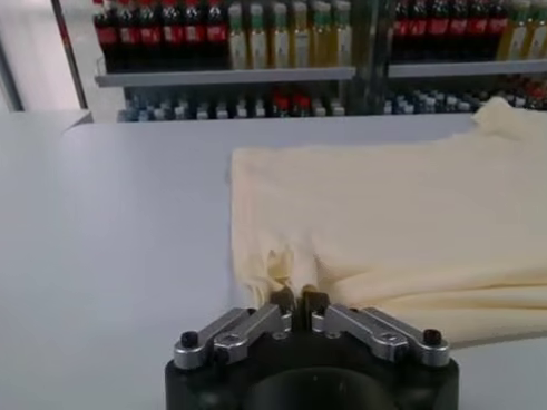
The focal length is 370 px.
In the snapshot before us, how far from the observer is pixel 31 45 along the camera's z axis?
1.816m

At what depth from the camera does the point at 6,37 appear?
1783 millimetres

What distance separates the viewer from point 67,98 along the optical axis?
1961mm

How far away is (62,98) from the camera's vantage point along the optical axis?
1.964 m

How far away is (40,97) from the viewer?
1.949 metres
